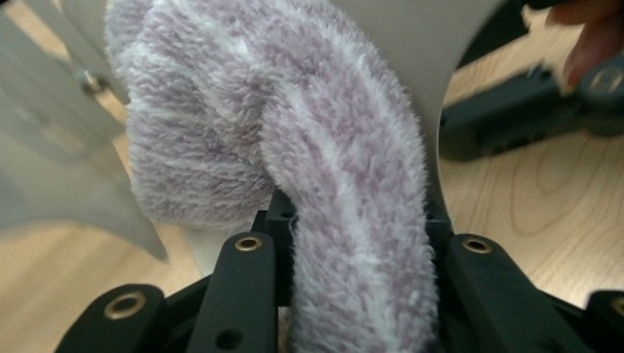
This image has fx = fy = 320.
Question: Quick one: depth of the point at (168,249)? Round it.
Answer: 13 cm.

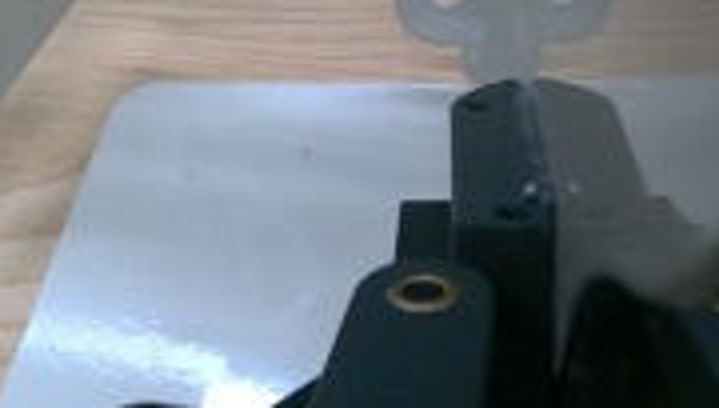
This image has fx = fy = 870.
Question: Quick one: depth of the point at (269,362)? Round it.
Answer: 15 cm.

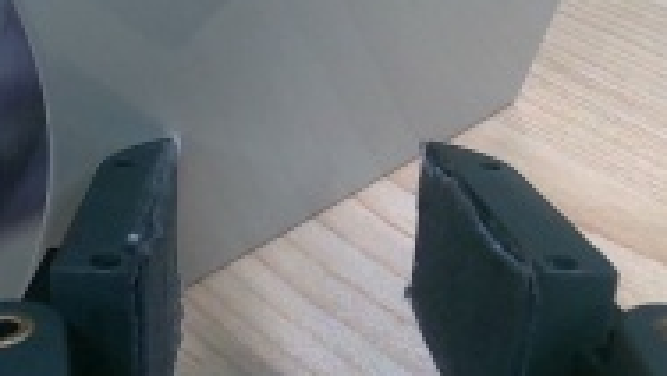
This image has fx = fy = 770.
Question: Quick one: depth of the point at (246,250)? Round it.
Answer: 14 cm.

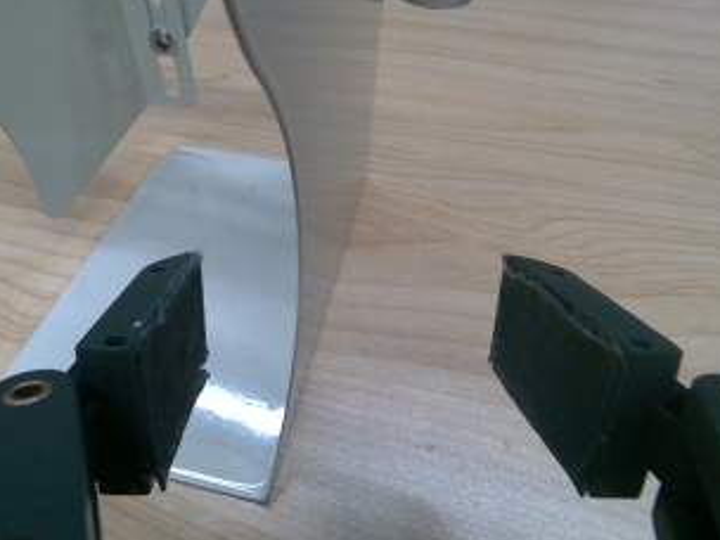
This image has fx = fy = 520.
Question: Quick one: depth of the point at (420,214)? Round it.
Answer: 20 cm.

